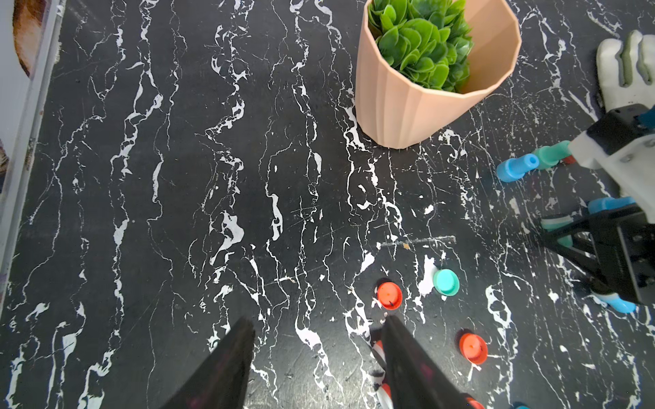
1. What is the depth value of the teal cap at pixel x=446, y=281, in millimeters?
255 millimeters
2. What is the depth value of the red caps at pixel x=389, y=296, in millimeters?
251 millimeters
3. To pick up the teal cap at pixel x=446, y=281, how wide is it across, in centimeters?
3.0 centimeters
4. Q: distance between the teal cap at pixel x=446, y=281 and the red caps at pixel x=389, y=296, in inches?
2.6 inches
